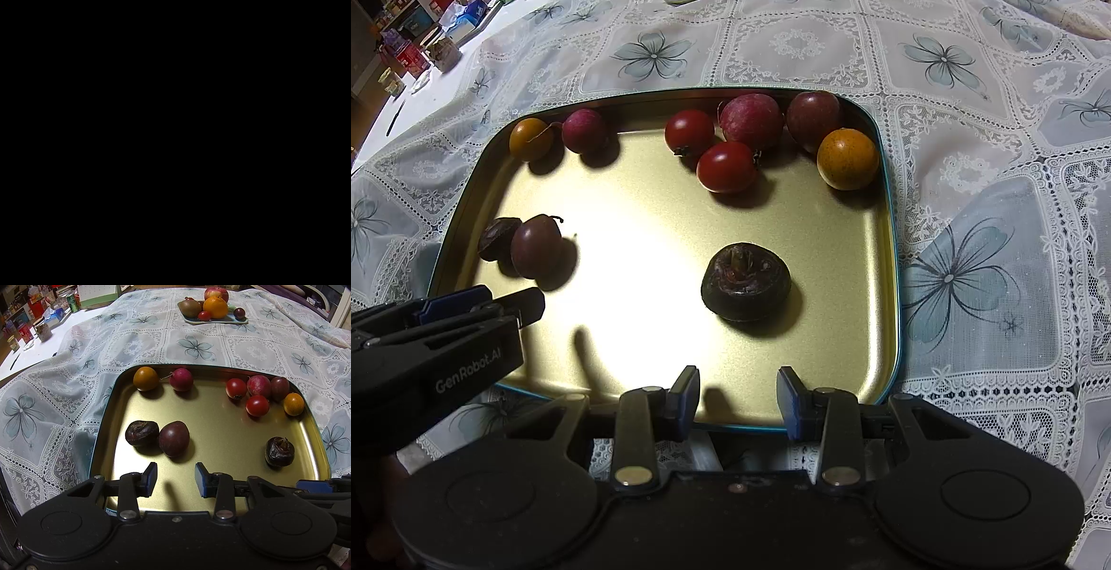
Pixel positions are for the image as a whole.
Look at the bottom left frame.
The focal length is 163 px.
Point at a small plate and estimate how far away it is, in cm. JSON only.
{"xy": [213, 320], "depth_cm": 36.5}
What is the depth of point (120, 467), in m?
0.19
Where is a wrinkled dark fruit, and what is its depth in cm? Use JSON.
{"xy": [142, 433], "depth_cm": 18.3}
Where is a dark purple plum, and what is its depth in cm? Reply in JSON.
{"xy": [173, 438], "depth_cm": 18.3}
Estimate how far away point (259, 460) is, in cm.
19.9
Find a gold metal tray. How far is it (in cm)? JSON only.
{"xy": [219, 438], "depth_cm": 21.6}
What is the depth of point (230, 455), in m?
0.20
